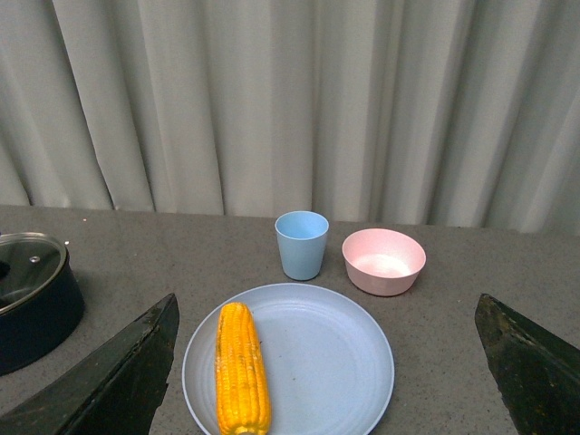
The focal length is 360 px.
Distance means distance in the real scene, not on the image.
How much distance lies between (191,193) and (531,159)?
612 mm

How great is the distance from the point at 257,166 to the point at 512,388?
23.28 inches

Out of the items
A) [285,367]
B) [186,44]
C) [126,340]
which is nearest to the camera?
[126,340]

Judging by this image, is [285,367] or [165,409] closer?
[165,409]

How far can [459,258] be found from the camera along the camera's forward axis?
589 mm

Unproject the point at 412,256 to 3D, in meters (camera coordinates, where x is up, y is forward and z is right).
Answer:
(-0.052, 0.539, 0.183)

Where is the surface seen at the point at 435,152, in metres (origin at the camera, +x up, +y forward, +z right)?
(0.120, 0.622, 0.251)

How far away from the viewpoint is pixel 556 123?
566mm

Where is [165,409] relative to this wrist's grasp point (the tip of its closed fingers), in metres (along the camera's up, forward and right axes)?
(-0.171, 0.269, -0.137)

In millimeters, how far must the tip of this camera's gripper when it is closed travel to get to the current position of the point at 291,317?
385

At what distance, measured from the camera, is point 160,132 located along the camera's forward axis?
2.033 ft

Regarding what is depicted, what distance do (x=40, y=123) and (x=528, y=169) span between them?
86.3 centimetres

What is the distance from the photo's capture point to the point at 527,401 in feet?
0.263

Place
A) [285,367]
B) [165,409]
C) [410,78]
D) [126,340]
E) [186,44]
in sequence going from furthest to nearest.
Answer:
[410,78]
[186,44]
[285,367]
[165,409]
[126,340]

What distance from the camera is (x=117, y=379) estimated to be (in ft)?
0.231

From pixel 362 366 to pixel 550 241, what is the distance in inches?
18.08

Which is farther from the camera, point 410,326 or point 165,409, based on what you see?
point 410,326

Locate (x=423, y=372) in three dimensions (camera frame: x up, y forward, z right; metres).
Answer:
(-0.170, 0.405, 0.151)

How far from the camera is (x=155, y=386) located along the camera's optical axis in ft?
0.281

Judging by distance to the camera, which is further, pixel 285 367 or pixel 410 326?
pixel 410 326

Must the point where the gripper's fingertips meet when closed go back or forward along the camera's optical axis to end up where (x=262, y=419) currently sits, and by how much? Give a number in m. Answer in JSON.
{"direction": "forward", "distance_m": 0.222}

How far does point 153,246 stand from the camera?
24.44 inches

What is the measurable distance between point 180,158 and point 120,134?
112 mm

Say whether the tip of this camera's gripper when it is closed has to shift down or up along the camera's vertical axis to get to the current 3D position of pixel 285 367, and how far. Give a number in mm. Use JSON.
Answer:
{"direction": "down", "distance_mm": 142}

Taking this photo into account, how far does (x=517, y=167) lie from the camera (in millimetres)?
641

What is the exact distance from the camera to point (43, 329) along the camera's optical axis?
16.57 inches

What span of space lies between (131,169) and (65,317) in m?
0.315
